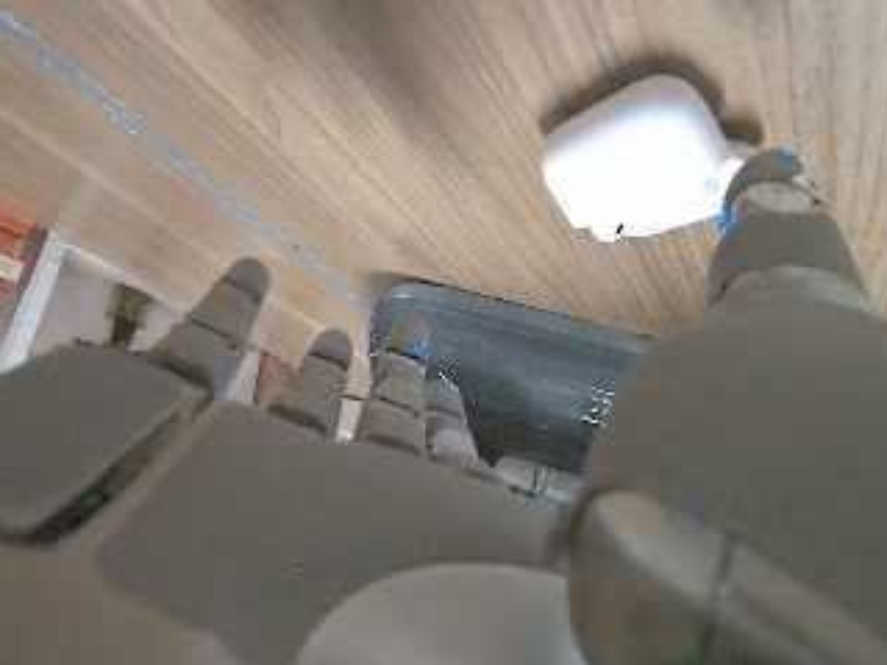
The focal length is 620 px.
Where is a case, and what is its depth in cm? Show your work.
Pixel: (640, 165)
Edges: (562, 211), (718, 126)
Span in pixels = √((718 - 562)² + (211 - 126)²) = 178 px
True span ≈ 5.3 cm
Depth = focal length × true span / span in pixels = 620 × 5.3 / 178 = 18.5 cm
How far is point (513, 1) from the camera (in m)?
0.17
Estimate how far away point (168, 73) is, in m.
0.25
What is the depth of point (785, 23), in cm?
15.5
